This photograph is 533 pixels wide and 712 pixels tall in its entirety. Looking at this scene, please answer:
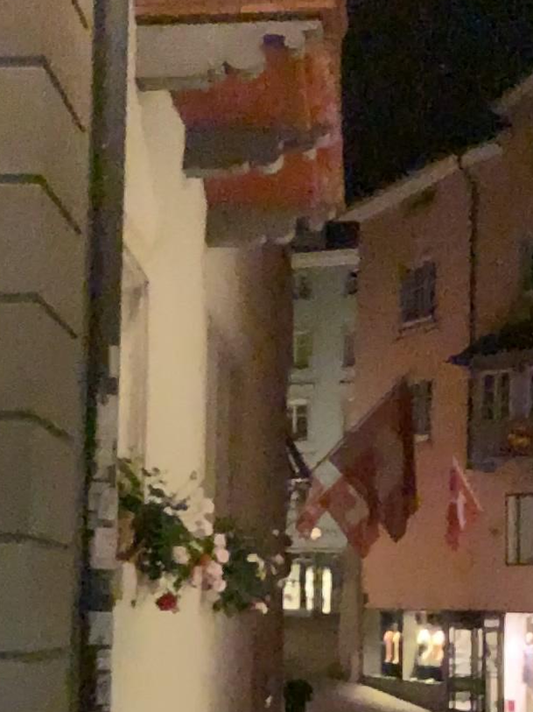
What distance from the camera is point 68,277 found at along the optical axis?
12.2 ft

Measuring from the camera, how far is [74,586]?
3.95 metres

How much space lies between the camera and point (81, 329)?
3964mm

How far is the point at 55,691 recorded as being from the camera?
11.7 ft
